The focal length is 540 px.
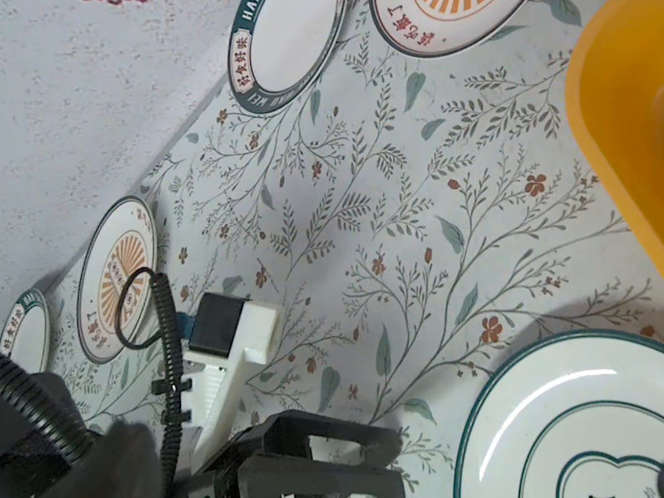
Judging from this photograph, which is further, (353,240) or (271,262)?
(271,262)

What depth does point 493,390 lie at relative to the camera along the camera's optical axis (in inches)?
12.45

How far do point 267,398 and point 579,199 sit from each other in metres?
0.307

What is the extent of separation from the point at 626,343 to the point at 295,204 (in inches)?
12.21

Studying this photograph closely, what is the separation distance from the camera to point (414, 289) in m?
0.388

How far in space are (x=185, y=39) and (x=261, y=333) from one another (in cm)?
42.1

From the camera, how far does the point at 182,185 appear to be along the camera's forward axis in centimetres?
65.2

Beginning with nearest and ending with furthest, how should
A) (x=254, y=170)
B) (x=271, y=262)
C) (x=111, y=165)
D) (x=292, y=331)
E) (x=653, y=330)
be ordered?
(x=653, y=330) < (x=292, y=331) < (x=271, y=262) < (x=254, y=170) < (x=111, y=165)

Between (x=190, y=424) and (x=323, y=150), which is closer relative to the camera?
(x=190, y=424)

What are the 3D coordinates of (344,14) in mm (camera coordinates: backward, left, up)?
(-469, -12, 201)

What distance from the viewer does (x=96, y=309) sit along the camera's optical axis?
0.741m

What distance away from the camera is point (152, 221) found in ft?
2.194

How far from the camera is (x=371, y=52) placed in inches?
17.73

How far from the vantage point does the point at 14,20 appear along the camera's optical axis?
560 mm

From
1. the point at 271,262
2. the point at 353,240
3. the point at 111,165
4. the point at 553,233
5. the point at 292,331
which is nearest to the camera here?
the point at 553,233

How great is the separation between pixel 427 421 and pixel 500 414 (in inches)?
2.57

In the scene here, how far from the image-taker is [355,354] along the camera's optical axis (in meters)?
0.422

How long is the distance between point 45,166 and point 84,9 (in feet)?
0.759

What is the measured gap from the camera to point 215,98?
2.066ft

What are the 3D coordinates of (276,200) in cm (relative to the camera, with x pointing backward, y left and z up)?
(-51.9, 4.8, 4.6)

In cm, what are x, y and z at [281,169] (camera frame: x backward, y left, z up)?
(-52.1, 4.4, 7.4)

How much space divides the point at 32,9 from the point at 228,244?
0.289 metres

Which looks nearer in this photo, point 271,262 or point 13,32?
point 271,262
